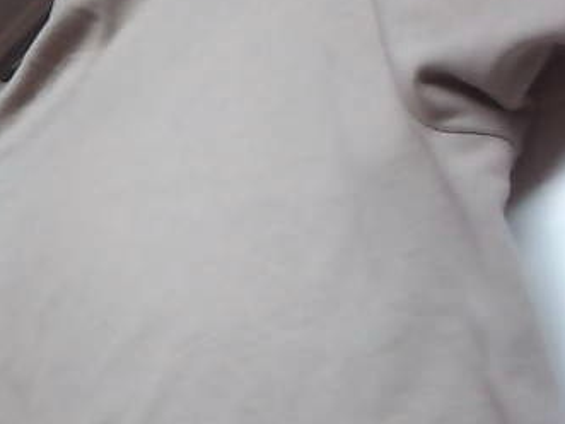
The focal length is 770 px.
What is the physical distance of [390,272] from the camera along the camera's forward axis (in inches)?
8.72

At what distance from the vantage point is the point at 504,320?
0.195 meters

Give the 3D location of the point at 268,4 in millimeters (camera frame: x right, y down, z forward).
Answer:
(-6, -84, 321)

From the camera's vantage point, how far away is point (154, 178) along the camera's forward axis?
1.072 feet

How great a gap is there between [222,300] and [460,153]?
0.329 ft

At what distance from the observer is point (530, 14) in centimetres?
19.2

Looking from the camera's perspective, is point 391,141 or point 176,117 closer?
point 391,141

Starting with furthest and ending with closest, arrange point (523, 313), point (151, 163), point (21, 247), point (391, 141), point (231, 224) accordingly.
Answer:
point (21, 247) → point (151, 163) → point (231, 224) → point (391, 141) → point (523, 313)

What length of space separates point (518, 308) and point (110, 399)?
162mm

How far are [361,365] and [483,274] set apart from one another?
0.042 metres

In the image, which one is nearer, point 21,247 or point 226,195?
point 226,195

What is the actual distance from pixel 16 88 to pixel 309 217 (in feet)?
0.866

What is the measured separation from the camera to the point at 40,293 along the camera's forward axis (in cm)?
35.5

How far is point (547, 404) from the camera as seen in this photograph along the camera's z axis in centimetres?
17.9

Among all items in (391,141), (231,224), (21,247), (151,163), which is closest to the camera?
(391,141)

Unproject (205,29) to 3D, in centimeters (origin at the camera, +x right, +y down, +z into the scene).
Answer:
(-3.4, -8.1, 34.7)

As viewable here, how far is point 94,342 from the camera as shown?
0.308 metres

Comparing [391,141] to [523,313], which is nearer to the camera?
[523,313]

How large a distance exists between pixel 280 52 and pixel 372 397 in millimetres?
147

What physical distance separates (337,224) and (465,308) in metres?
0.055

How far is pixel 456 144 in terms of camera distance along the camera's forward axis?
208mm

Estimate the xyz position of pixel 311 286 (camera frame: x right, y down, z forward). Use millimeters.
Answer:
(9, 23, 242)

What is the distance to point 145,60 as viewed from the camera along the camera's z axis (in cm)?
37.6
